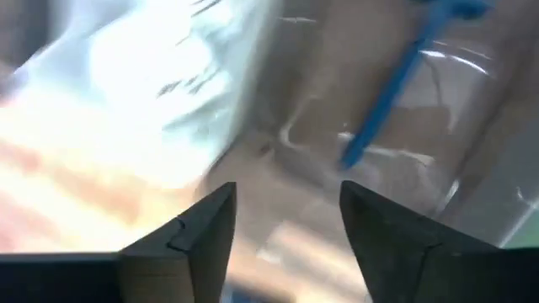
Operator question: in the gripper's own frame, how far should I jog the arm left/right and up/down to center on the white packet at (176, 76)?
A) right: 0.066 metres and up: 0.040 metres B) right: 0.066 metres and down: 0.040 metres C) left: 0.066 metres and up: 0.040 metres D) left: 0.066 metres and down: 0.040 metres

C) left: 0.066 metres and up: 0.040 metres

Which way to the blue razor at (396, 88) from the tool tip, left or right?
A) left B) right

B) right

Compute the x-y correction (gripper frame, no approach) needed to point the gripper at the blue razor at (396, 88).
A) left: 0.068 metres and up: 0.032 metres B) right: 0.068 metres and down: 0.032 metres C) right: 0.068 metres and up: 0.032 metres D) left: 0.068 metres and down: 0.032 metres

C) right: 0.068 metres and up: 0.032 metres

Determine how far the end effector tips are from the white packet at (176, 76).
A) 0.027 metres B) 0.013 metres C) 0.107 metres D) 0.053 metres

C) 0.107 metres

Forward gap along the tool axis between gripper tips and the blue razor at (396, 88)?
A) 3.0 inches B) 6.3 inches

A) 3.0 inches

